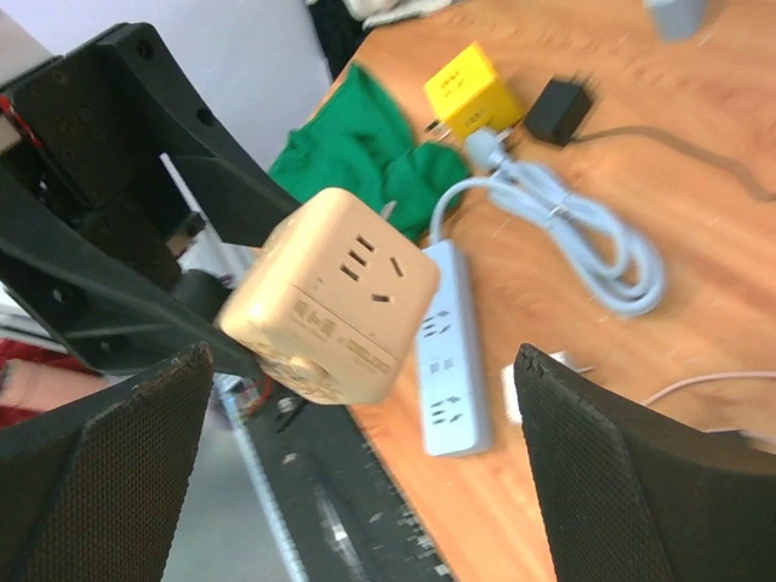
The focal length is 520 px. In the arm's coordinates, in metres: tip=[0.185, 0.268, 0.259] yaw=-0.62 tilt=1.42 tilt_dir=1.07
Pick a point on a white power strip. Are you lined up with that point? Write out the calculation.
White power strip: at (454, 397)
Spot straight below the gripper: (621, 475)
Gap right in the image ~ -0.098 m
Gap up in the image ~ 0.062 m
Image right, in the arm's axes = (cos(yaw), sin(yaw)) = (cos(-0.62), sin(-0.62)) = (0.814, -0.581)
Image up, in the arm's axes = (-sin(yaw), cos(yaw)) = (0.581, 0.814)
Move = gap right * image right + gap up * image up = -0.098 * (0.814, -0.581) + 0.062 * (0.581, 0.814) = (-0.044, 0.107) m
New position = tip + move = (0.185, 0.268) + (-0.044, 0.107) = (0.141, 0.375) m
Distance to move = sqrt((-0.044)**2 + 0.107**2) = 0.116 m
Lined up (within 0.02 m)? 0.116 >= 0.02, so no
